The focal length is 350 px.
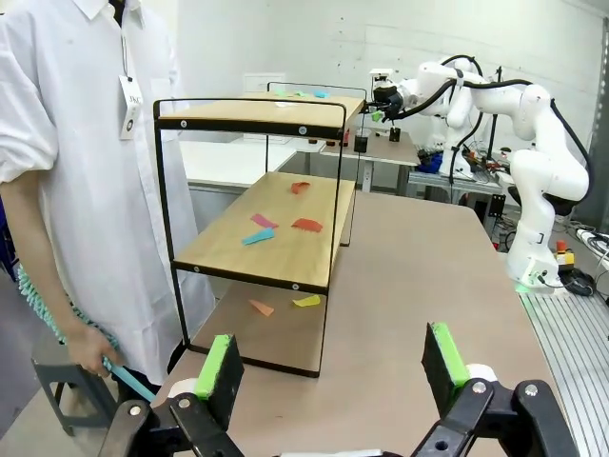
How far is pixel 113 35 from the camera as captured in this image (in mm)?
464

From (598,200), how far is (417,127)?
89.28 inches

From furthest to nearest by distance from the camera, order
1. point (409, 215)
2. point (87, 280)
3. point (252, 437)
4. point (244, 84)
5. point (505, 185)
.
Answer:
1. point (244, 84)
2. point (505, 185)
3. point (409, 215)
4. point (87, 280)
5. point (252, 437)

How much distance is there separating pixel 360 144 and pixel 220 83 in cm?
105.1

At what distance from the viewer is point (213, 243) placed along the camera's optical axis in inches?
18.27

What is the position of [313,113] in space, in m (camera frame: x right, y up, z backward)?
(0.005, 0.125, -0.346)

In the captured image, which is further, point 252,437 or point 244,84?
point 244,84

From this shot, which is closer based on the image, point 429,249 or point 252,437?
point 252,437

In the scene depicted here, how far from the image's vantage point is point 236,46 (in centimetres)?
234.7

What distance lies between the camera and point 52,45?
36.2 centimetres

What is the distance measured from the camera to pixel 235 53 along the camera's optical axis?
235.9 cm

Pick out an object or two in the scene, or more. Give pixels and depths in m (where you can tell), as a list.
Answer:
- shelf [265,181]: 0.709 m
- teal duster [42,309]

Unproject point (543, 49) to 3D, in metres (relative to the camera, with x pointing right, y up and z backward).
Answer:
(2.483, 1.955, -2.660)

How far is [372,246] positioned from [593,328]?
725mm

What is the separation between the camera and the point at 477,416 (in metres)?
0.076

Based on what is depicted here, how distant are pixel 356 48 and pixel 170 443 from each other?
360.9 cm

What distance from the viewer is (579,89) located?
2.718 meters

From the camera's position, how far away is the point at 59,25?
362mm
